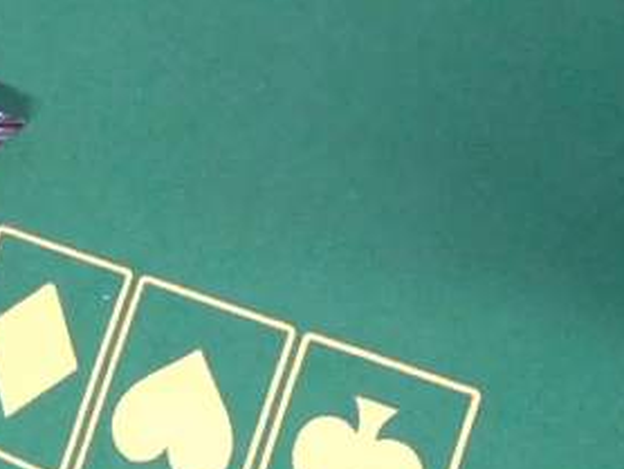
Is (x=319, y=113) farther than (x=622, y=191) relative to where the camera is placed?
Yes

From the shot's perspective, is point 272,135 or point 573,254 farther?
point 272,135

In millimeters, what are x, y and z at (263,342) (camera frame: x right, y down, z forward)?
(-11, 26, 208)

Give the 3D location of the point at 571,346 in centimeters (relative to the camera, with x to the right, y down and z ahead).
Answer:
(5.6, 2.4, 18.8)

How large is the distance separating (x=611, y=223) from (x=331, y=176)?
2.57 inches

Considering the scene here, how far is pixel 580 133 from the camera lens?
195mm

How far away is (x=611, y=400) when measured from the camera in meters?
0.18

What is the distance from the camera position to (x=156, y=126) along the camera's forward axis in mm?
227

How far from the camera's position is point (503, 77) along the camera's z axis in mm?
203

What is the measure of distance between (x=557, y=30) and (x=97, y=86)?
0.12 meters

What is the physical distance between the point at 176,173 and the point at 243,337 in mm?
45

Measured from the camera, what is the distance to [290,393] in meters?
0.20

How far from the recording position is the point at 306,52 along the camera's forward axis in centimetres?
21.8

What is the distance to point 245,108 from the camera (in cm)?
22.0

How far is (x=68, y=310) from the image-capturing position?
0.23 m

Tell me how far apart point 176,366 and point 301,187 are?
0.05 meters

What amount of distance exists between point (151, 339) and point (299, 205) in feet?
0.16

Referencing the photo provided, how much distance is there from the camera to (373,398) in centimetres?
19.8

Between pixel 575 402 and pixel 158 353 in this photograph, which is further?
pixel 158 353

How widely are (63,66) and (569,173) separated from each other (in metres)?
0.14

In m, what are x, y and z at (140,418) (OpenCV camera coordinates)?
(-0.042, 0.045, 0.214)
